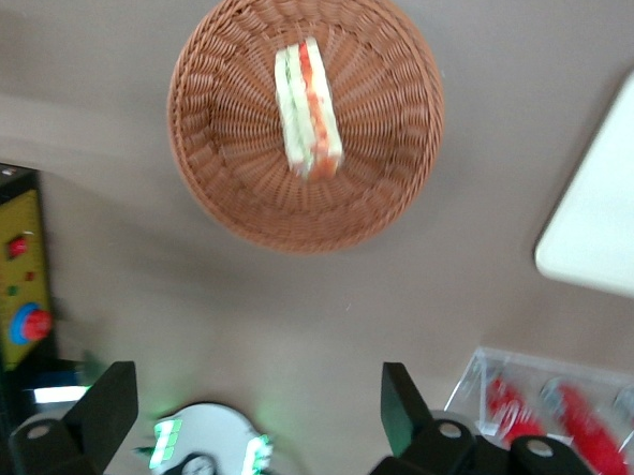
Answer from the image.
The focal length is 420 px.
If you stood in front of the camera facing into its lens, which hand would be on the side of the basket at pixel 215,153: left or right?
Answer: right
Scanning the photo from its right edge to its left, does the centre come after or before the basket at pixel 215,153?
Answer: before
